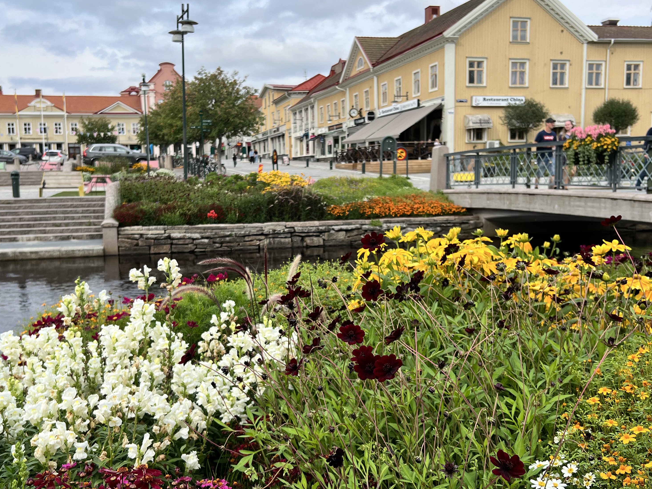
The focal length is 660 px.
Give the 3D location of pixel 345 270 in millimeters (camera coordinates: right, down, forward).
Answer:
(242, 330, 8504)

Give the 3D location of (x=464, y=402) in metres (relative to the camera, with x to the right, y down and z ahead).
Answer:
(0.63, 0.73, 3.06)

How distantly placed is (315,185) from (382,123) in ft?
64.9

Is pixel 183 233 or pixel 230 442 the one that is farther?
pixel 183 233

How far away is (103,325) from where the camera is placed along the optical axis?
538cm

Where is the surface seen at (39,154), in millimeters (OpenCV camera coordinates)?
(-29484, -9225, 66691)

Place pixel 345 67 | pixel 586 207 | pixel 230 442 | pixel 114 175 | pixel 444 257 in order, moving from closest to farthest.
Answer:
pixel 230 442, pixel 444 257, pixel 586 207, pixel 114 175, pixel 345 67

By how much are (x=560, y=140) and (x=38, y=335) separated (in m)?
17.7

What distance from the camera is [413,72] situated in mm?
39269

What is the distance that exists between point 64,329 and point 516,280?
3.53 meters

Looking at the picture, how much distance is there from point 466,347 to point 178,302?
3.47 m

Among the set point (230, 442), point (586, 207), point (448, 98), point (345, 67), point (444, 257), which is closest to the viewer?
point (230, 442)

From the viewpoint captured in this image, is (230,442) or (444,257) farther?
(444,257)

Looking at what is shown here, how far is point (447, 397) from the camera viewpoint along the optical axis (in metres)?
3.27

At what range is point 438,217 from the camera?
19692mm

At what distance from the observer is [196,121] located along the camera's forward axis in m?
40.5

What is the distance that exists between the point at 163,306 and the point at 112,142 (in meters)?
70.5

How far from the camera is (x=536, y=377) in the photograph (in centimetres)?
342

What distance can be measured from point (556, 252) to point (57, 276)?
10129mm

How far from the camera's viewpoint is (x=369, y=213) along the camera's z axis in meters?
19.5

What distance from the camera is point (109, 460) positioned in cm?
272

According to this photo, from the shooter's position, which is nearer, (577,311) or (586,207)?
(577,311)

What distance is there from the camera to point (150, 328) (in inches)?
163
